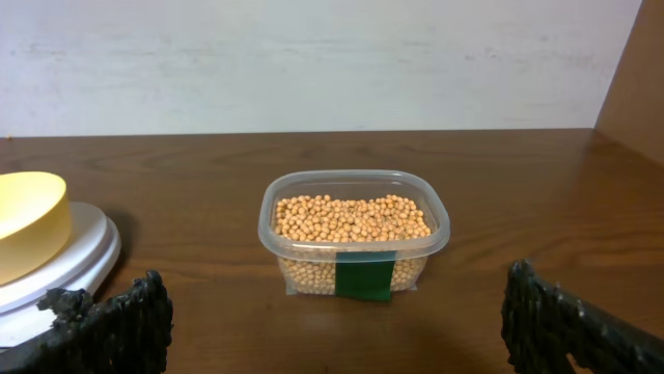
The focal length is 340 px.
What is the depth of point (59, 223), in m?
0.28
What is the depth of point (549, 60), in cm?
58.1
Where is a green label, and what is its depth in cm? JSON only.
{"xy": [363, 276], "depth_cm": 26.9}
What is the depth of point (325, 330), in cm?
27.2
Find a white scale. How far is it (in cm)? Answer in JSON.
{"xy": [77, 270], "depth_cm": 28.3}
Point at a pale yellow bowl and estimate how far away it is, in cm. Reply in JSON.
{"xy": [35, 217], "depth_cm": 25.8}
